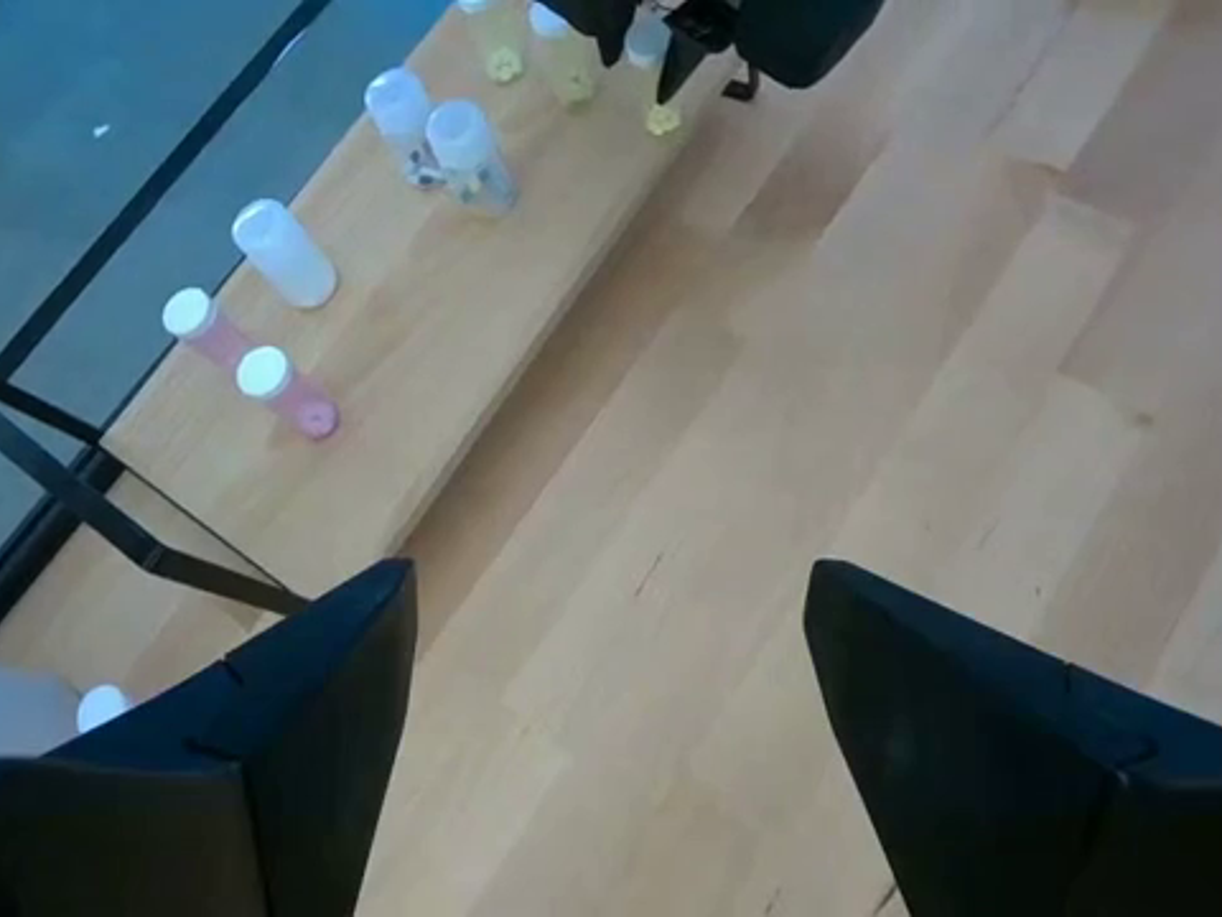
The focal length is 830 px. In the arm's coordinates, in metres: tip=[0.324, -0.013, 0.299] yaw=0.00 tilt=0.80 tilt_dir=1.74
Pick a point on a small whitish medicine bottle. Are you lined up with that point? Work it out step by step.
Small whitish medicine bottle: pixel (276, 243)
Going straight down, the gripper lands at: (673, 781)
Error right in the picture ~ -0.187 m
Error up in the picture ~ 0.262 m
Picture right, in the arm's axes = (cos(yaw), sin(yaw)) = (cos(0.00), sin(0.00)) = (1.000, 0.000)
Picture up, in the arm's axes = (-sin(yaw), cos(yaw)) = (0.000, 1.000)
Move = error right * picture right + error up * picture up = -0.187 * (1.000, 0.000) + 0.262 * (0.000, 1.000) = (-0.187, 0.262) m
New position = tip + move = (0.324, -0.013) + (-0.187, 0.262) = (0.137, 0.249) m
Length of the move = sqrt((-0.187)**2 + 0.262**2) = 0.322 m
Lined up (within 0.02 m)? 0.322 >= 0.02, so no
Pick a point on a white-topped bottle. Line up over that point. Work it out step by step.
White-topped bottle: pixel (393, 98)
Going straight down, the gripper lands at: (673, 781)
Error right in the picture ~ -0.122 m
Error up in the picture ~ 0.337 m
Picture right, in the arm's axes = (cos(yaw), sin(yaw)) = (cos(0.00), sin(0.00)) = (1.000, 0.000)
Picture up, in the arm's axes = (-sin(yaw), cos(yaw)) = (0.000, 1.000)
Move = error right * picture right + error up * picture up = -0.122 * (1.000, 0.000) + 0.337 * (0.000, 1.000) = (-0.122, 0.337) m
New position = tip + move = (0.324, -0.013) + (-0.122, 0.337) = (0.202, 0.324) m
Length of the move = sqrt((-0.122)**2 + 0.337**2) = 0.358 m
Lined up already (within 0.02 m)? 0.358 >= 0.02, so no
